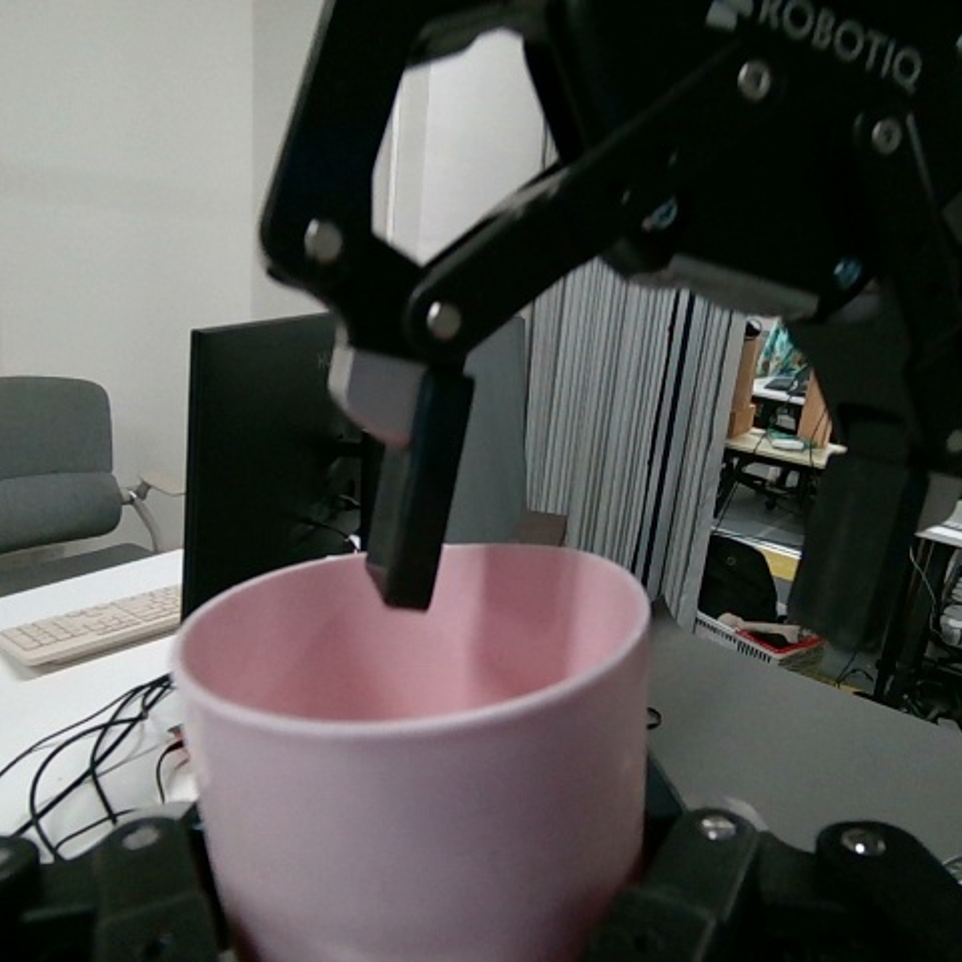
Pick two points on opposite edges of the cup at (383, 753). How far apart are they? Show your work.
Physical size ≈ 6.2 cm
Endpoints: (191, 753), (644, 753)
Size in the image = 644 − 191 = 453 px
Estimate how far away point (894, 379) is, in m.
0.151
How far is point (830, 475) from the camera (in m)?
0.177
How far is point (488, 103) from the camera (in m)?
2.250
